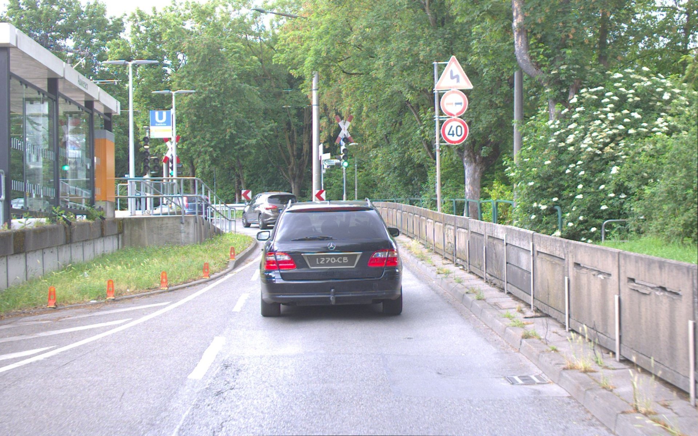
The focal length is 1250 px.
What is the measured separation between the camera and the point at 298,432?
324 inches

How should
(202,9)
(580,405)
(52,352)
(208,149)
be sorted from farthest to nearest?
1. (202,9)
2. (208,149)
3. (52,352)
4. (580,405)

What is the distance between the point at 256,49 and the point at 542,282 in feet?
192

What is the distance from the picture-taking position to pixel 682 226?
2085cm

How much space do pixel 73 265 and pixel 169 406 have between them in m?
13.7

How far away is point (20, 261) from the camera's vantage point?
18.6 meters

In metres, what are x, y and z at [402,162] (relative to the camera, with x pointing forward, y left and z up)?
(57.15, -2.54, 2.32)

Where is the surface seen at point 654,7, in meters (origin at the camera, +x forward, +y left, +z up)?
(31.32, -7.74, 5.16)

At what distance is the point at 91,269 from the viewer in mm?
21152

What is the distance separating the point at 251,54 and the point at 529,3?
148 feet

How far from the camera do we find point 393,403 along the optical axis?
9323 millimetres

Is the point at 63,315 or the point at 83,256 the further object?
the point at 83,256

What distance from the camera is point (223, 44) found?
2661 inches

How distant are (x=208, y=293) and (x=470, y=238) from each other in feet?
16.6

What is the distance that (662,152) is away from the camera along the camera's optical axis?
23.1m

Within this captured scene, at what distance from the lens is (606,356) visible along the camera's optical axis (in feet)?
35.8

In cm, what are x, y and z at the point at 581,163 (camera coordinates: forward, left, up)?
(2719, -512, 109)

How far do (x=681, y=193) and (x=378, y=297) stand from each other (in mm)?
8982

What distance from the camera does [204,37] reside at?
66773mm

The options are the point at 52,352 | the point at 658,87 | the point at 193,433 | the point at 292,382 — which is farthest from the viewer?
the point at 658,87

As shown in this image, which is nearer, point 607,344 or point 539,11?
point 607,344

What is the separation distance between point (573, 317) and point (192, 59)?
6280 cm

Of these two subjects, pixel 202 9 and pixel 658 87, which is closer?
pixel 658 87
